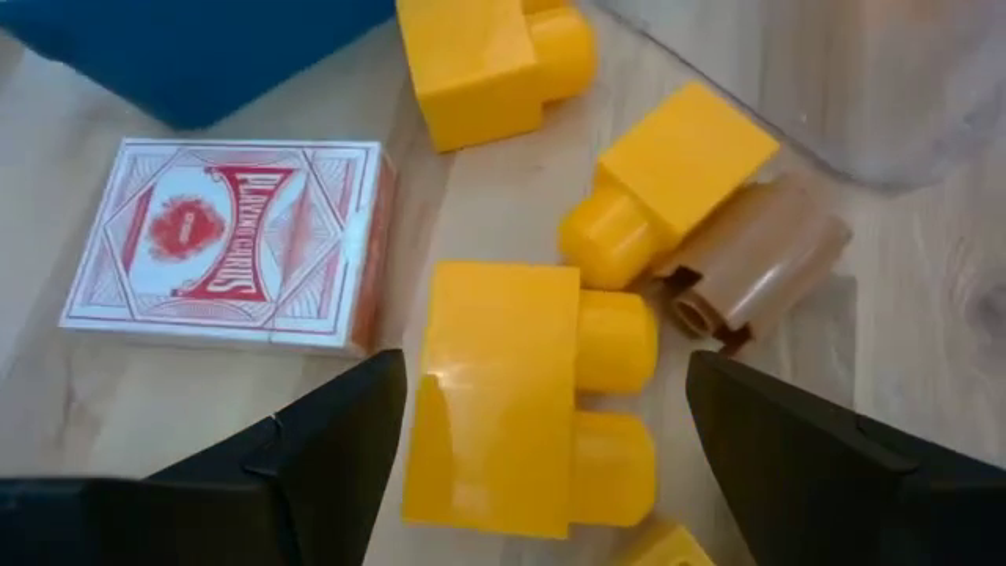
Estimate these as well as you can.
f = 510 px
Let me know the length of the red-printed white card pack at (236, 249). Use cm. No need to be exact. Format: JSON

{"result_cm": 9}

Distance of the glossy yellow plastic brick at (682, 159) from the lens in cm? No need to be exact. Format: JSON

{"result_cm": 13}

Straight-line distance, the glossy yellow plastic brick at (682, 159) to the red-printed white card pack at (236, 249) in cm? No need to be exact. Format: JSON

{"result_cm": 13}

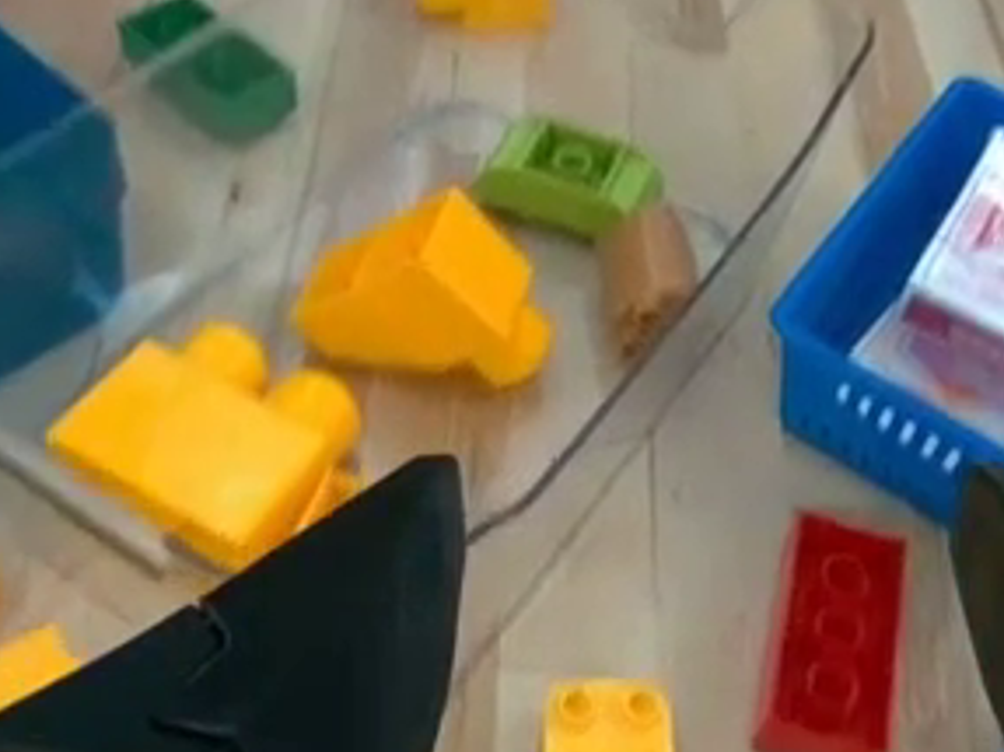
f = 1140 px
Let me know the length of the green brick at (568, 180). Use cm. No need to be exact. Format: JSON

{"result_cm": 6}

Distance of the green brick at (568, 180) from the lens in cm? No need to be exact. Format: JSON

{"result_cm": 39}

Straight-line distance, the small blue tray at (886, 435) to the green brick at (568, 180) in cm? No need to be exact. Format: JSON

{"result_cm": 14}

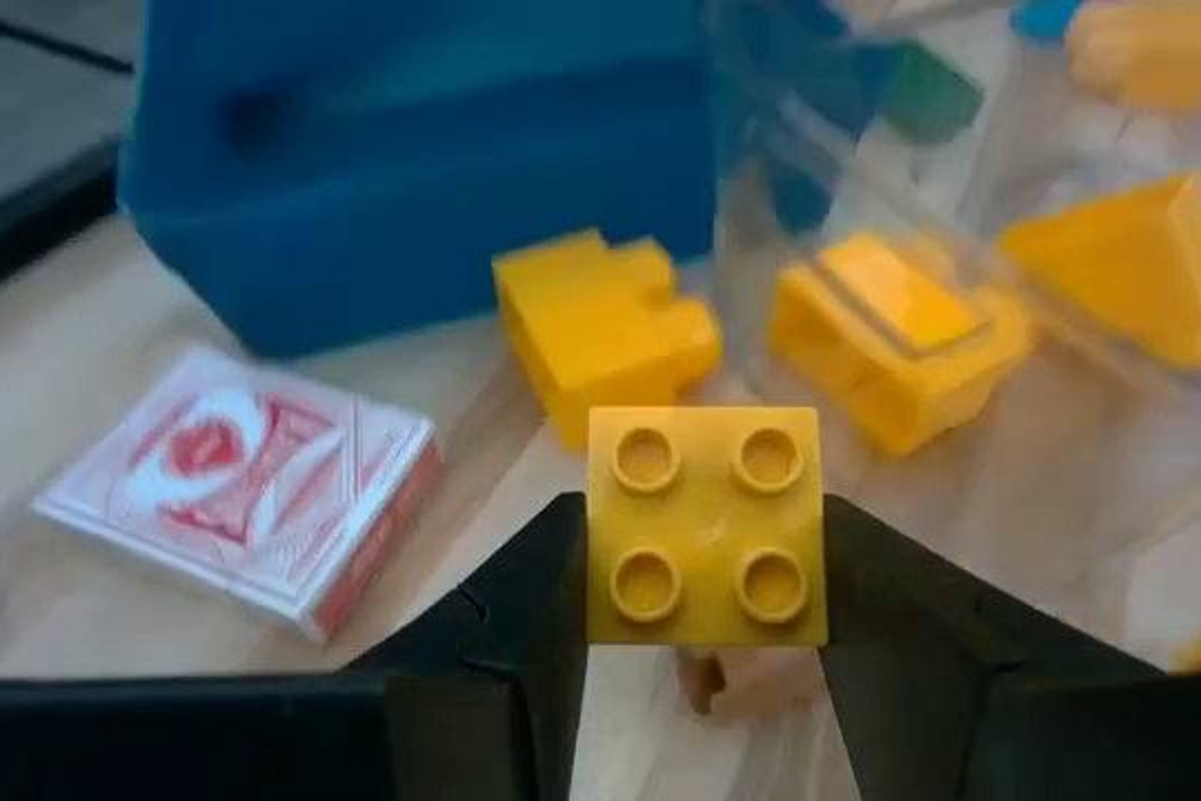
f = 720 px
Distance of the glossy yellow plastic brick at (706, 566) from the lens in cm? No need to be exact. Format: JSON

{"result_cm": 10}

Straight-line distance, the red-printed white card pack at (256, 479) to the glossy yellow plastic brick at (706, 566) in cm? No need to be exact. Format: JSON

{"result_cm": 15}

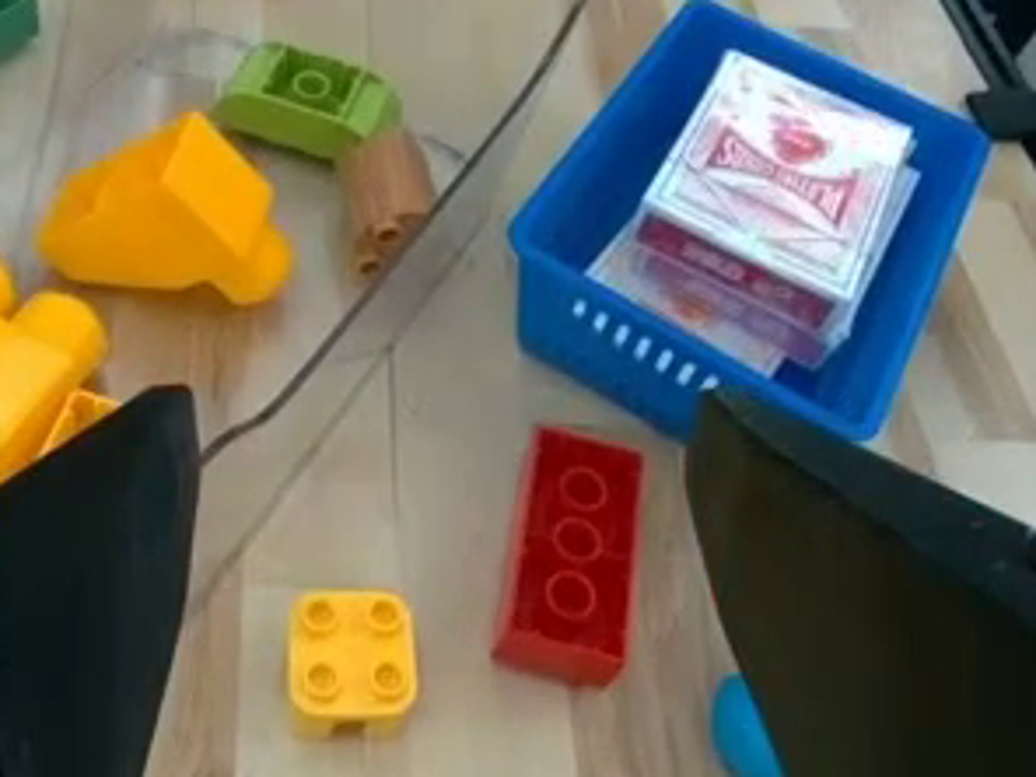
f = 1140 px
Distance of the small blue tray at (600, 337) from the lens in cm? No need to be exact. Format: JSON

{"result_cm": 34}

Straight-line distance, the small blue tray at (600, 337) to the green brick at (313, 103) in cm? No need to be exact. Format: JSON

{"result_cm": 13}

